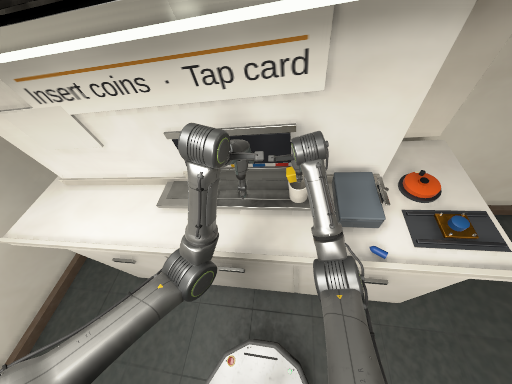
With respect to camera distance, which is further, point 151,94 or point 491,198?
point 491,198

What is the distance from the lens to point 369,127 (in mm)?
661

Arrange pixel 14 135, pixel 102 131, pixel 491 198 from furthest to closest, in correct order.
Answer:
pixel 491 198
pixel 14 135
pixel 102 131

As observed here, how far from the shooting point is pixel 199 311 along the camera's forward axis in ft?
4.926

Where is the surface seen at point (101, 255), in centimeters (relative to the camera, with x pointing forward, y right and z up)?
(118.4, -92.1, -37.9)

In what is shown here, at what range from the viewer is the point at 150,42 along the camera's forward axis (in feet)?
1.714

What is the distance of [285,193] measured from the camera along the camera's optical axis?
34.19 inches

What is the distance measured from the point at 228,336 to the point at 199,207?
1.386 metres

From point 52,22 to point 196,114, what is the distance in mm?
391

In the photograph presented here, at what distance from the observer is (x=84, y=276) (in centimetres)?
182.7

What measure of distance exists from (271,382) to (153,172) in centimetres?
123.2

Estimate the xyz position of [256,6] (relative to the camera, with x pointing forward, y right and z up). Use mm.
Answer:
(279, 1, 261)

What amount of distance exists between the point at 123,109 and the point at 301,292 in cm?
143.8

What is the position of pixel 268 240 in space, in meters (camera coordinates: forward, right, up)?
(0.785, 0.049, -0.192)

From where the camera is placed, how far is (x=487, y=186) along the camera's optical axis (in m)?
1.400

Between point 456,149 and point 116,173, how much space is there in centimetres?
194.8

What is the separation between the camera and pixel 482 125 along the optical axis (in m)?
1.049

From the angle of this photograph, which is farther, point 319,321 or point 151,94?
point 319,321

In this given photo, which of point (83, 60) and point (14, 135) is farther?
point (14, 135)

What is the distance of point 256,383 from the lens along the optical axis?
1.026 metres

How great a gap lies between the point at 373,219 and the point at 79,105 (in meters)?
1.119

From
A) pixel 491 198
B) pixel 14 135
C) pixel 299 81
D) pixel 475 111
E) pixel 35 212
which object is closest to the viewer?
pixel 299 81

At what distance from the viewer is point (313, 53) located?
50.0 cm
